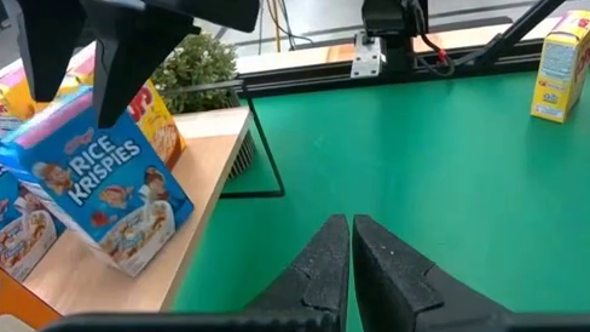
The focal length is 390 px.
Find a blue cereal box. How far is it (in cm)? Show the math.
Location: (91, 169)
Edge pixels: (39, 114), (168, 238)
Size in the image = sqrt((168 - 39)**2 + (238 - 114)**2) = 179 px
Actual size ~ 12.7 cm
Depth = focal length * actual size / size in the image = 390 * 12.7 / 179 = 27.7 cm
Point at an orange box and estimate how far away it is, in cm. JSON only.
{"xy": [148, 110], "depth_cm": 36.2}
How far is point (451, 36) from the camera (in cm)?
74.5
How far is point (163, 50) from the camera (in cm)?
22.5
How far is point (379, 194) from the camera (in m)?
0.506
